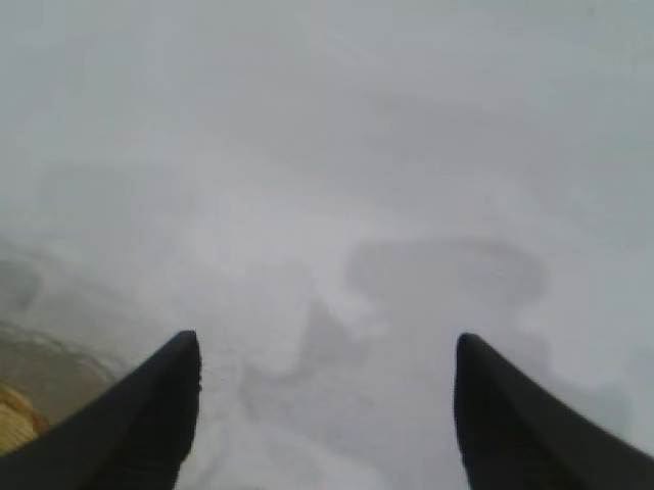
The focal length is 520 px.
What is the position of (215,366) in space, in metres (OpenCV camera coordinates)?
(-0.055, 0.064, 0.252)

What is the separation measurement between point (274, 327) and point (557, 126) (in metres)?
0.161

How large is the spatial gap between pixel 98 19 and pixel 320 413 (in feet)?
0.842

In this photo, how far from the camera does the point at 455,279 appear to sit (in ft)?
0.778

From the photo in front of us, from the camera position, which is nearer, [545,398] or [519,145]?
[545,398]

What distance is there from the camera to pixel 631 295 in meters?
0.222

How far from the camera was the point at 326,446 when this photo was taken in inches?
9.24

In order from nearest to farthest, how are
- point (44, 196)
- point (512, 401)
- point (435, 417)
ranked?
point (512, 401), point (435, 417), point (44, 196)

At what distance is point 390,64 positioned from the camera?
26.5 cm

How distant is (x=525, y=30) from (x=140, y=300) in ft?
0.762

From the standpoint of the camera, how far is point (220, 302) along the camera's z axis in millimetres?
258

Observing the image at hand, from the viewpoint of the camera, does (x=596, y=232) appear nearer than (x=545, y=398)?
No

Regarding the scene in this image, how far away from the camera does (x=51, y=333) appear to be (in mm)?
275

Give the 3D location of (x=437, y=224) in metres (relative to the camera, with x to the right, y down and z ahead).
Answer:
(0.050, -0.005, 0.243)

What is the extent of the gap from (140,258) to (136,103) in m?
0.088

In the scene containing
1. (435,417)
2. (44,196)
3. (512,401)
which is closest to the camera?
(512,401)

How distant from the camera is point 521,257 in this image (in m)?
0.233

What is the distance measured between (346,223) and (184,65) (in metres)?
0.130

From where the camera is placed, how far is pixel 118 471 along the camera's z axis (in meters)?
0.077

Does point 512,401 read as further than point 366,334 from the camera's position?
No

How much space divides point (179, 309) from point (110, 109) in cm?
12.2

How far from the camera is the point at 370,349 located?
238 mm

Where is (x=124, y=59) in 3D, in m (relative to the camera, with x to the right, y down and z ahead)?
(-0.117, -0.099, 0.301)
